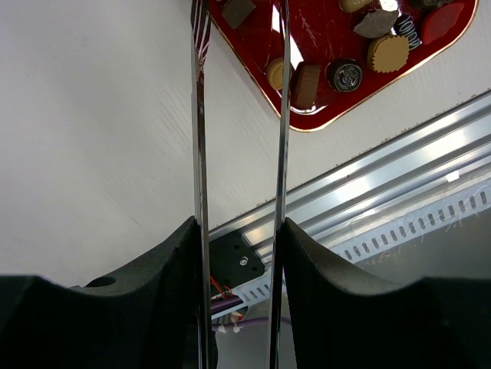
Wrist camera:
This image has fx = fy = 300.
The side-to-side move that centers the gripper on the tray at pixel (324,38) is 69 millimeters right.
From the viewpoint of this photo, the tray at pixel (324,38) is 245 millimeters away.
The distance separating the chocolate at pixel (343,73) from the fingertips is 168 millimeters.
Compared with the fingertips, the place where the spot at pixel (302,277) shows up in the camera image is lower.
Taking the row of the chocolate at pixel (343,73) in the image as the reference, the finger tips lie below it.
